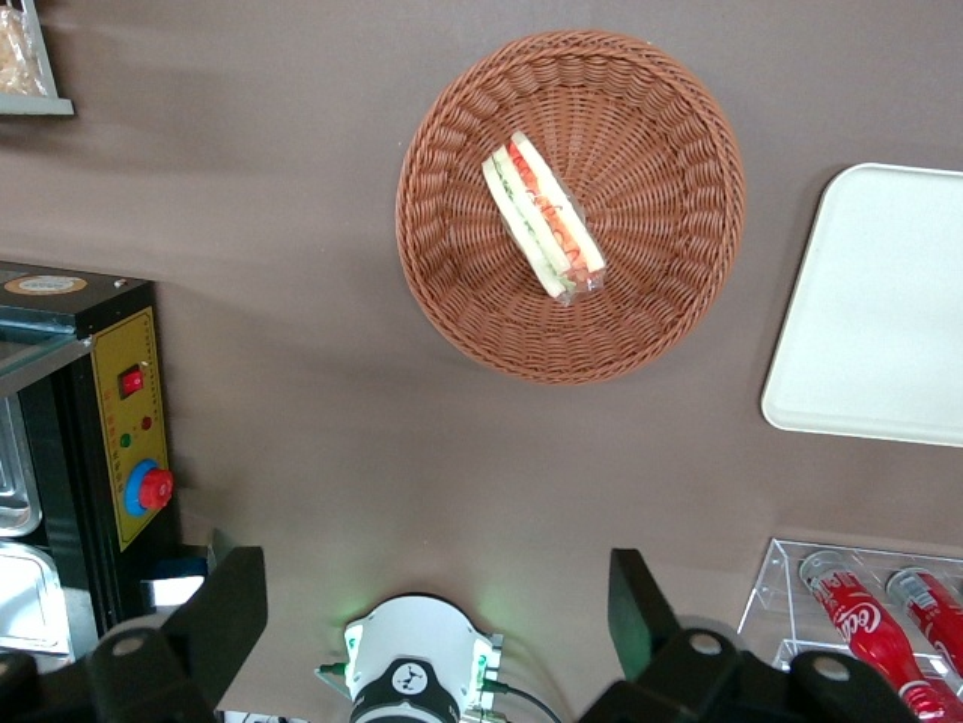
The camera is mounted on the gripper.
1. Splitting the image down the middle, would the left piece hold less or more of the basket at (662, 286) than the right piece?
less
2. To push the sandwich toward the gripper, which side of it should your hand go on, left or right, as seen from the camera?
right
3. When the gripper slides sideways to push the sandwich, which side of the gripper leads, right or left, from the camera's view?
right
4. Suppose the image is mirrored across its vertical midline. Is the basket at (662, 286) then right or left of centre?
left
